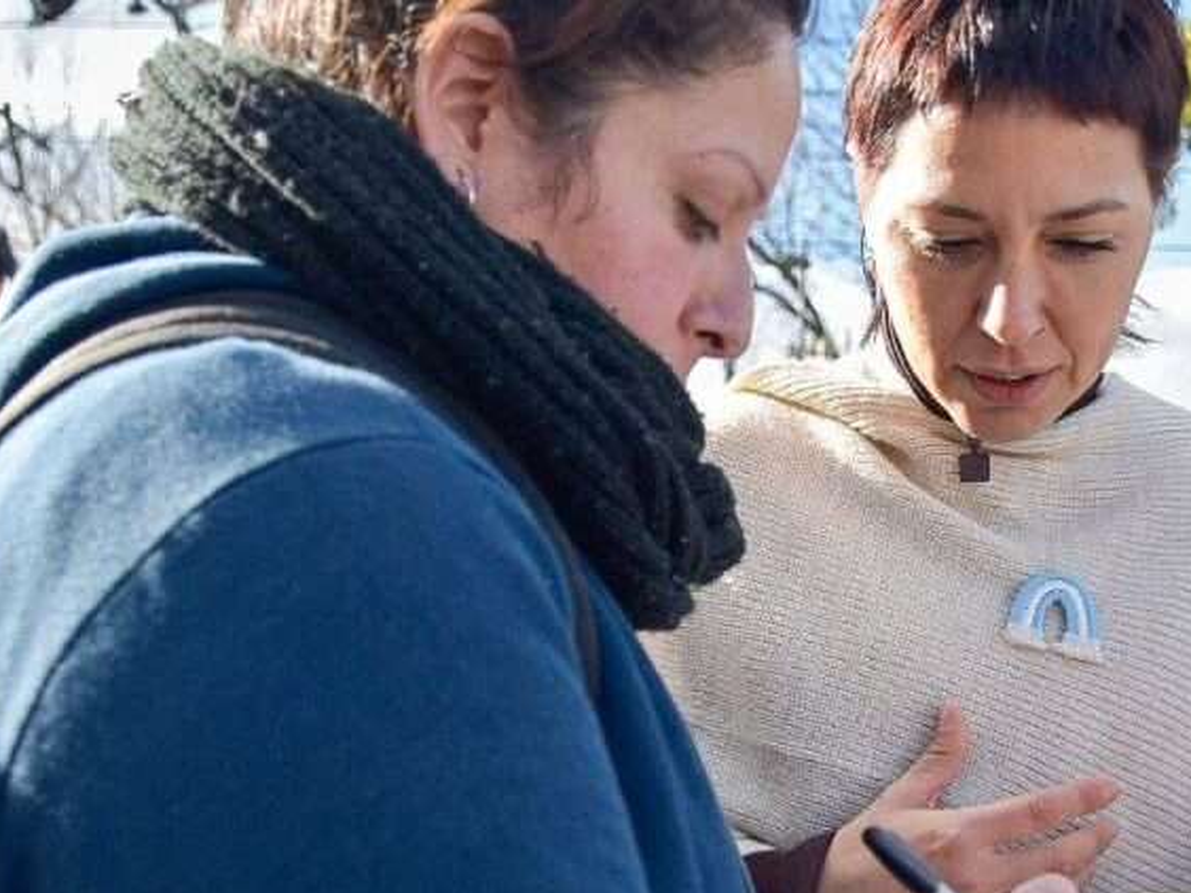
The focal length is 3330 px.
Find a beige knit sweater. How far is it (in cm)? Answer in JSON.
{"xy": [936, 629], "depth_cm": 194.9}
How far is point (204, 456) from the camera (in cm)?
121.3
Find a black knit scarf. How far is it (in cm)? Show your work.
Pixel: (443, 305)
Edge pixels: (155, 56), (735, 559)
Span in the image = sqrt((735 - 155)^2 + (559 - 56)^2) = 768 px
True span: about 30.6 cm
Depth = focal length * true span / span in the image = 3330 * 30.6 / 768 = 132.7 cm
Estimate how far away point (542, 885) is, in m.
1.188
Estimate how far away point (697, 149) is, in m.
1.426
